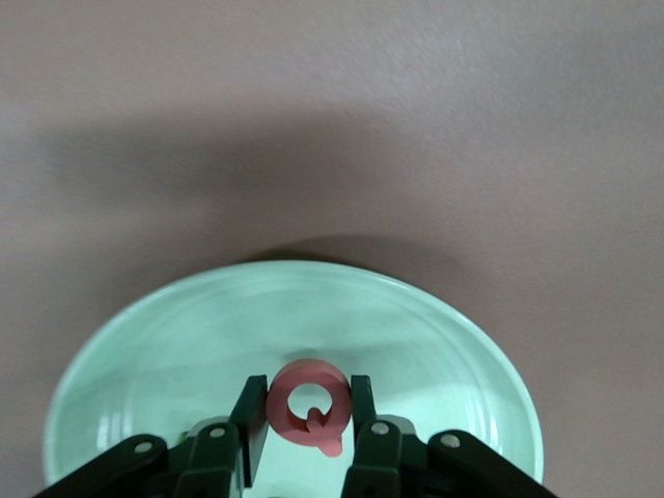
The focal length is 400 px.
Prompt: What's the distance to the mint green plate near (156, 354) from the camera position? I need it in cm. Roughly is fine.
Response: I'd estimate 16 centimetres.

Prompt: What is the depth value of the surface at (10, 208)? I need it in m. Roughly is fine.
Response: I'd estimate 0.15 metres.

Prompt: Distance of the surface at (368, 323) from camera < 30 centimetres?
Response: yes

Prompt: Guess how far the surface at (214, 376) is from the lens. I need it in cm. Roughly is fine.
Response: 17 centimetres.

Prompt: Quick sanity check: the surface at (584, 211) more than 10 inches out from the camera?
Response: no

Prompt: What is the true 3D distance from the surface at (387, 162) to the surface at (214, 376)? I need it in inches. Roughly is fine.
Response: It comes to 4 inches.

